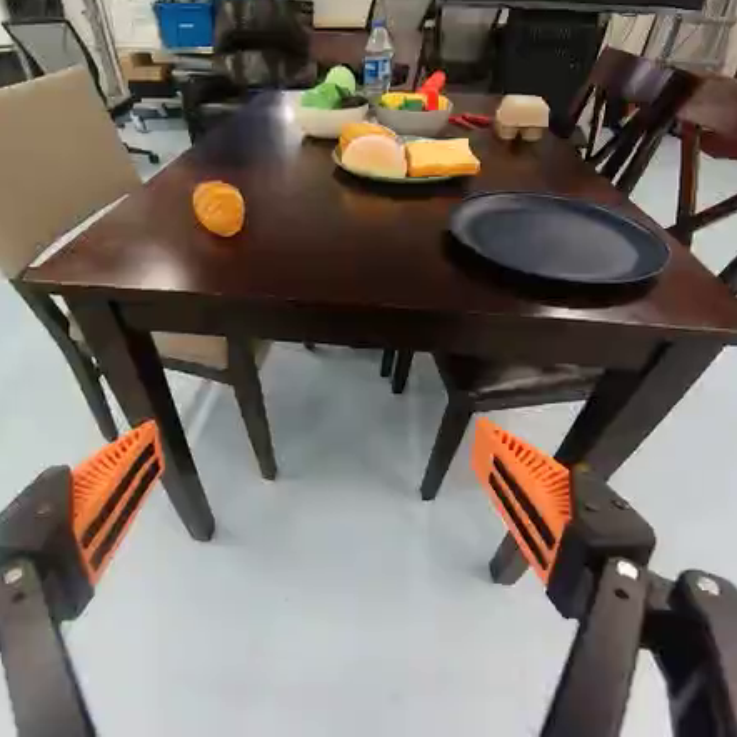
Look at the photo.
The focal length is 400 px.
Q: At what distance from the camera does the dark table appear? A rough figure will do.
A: From the lens, the dark table is about 458 mm away.
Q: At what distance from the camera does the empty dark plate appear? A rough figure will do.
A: From the lens, the empty dark plate is about 506 mm away.
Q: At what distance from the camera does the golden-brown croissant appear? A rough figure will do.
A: From the lens, the golden-brown croissant is about 514 mm away.
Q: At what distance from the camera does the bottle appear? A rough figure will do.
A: From the lens, the bottle is about 881 mm away.
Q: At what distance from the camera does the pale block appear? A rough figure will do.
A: From the lens, the pale block is about 833 mm away.
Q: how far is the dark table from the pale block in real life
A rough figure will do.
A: As the crow flies, the pale block to the dark table is 697 mm.
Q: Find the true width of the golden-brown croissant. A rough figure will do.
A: Side to side, the width of the golden-brown croissant is about 68 mm.
